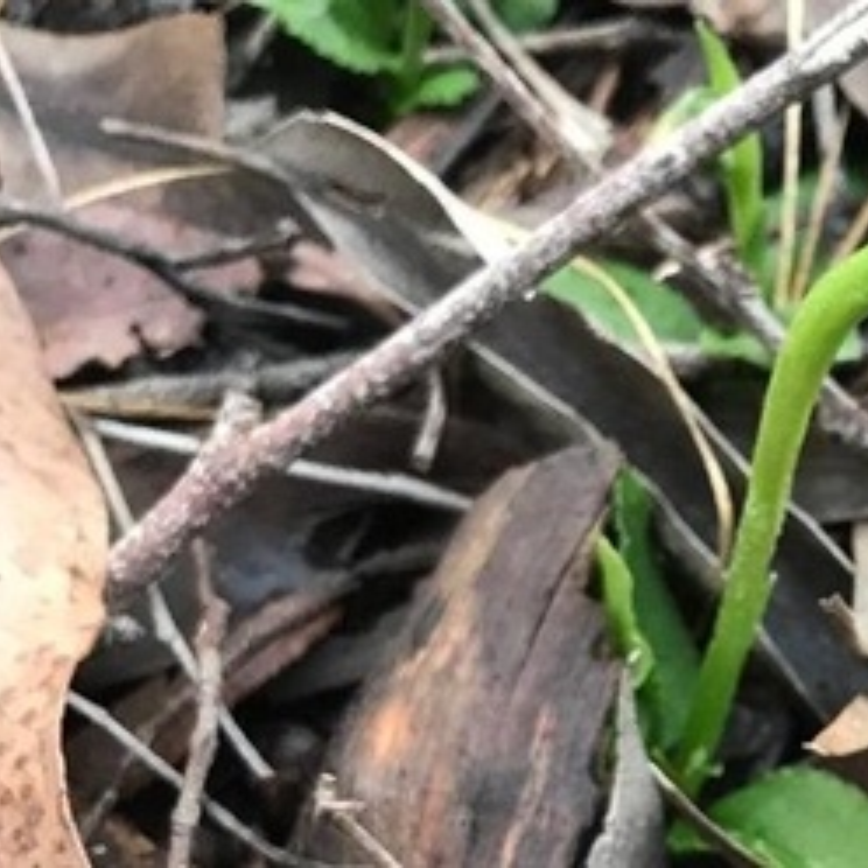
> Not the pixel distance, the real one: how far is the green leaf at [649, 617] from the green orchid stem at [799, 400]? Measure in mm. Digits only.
36
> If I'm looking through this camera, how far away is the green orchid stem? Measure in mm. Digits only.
244
